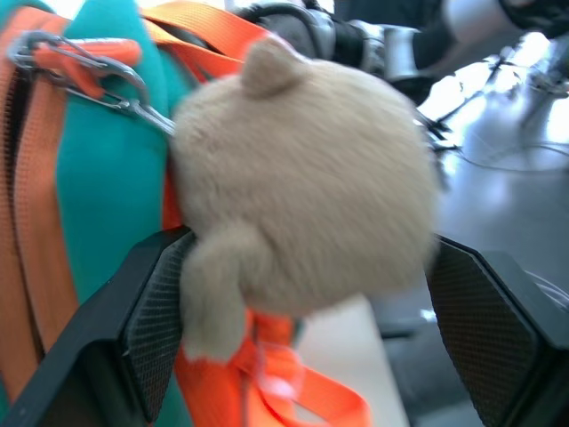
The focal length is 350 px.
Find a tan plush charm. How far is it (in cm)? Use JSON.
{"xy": [303, 177], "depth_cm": 8.5}
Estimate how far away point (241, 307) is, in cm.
8.1
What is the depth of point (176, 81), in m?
0.107
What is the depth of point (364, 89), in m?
0.089
